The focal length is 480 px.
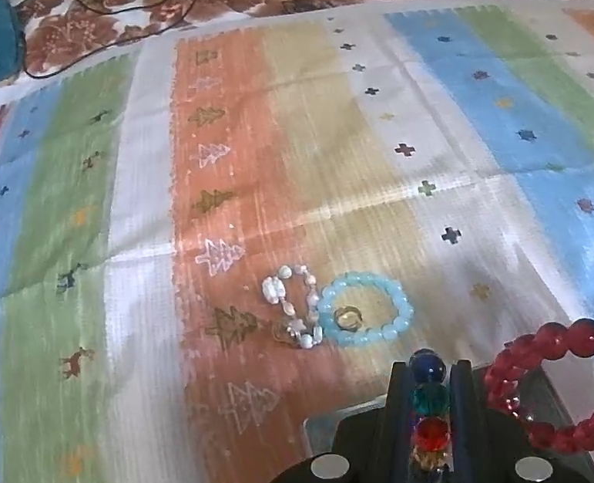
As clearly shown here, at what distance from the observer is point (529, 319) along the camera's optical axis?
1.048ft

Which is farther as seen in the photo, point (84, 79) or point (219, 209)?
point (84, 79)

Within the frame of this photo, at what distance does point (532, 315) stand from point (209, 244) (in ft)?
0.89

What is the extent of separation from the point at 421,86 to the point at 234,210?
0.27 meters

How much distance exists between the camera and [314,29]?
64.6 cm

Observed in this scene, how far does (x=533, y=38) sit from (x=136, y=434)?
2.336 ft

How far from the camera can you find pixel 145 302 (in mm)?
375

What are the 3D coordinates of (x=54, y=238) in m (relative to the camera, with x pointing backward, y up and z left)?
(-0.434, 0.005, 0.248)

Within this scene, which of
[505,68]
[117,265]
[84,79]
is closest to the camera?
[117,265]

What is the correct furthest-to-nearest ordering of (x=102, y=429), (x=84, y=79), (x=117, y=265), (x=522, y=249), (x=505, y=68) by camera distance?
1. (x=84, y=79)
2. (x=505, y=68)
3. (x=117, y=265)
4. (x=522, y=249)
5. (x=102, y=429)

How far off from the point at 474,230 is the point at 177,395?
0.27 m

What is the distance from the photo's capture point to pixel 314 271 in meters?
0.38

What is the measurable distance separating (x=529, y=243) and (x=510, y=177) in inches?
3.17

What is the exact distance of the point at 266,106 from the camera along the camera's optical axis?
0.53 meters

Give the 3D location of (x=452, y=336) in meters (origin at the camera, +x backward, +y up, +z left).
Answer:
(-0.325, -0.069, -0.111)

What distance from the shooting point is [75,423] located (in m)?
0.31

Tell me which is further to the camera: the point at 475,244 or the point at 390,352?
the point at 475,244

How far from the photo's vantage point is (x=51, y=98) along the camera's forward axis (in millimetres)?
615

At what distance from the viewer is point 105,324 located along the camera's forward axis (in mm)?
365

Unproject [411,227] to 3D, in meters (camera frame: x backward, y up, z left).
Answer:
(-0.390, 0.012, -0.096)

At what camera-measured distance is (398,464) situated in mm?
76

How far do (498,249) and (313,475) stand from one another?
33.6 cm

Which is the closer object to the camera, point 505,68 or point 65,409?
point 65,409
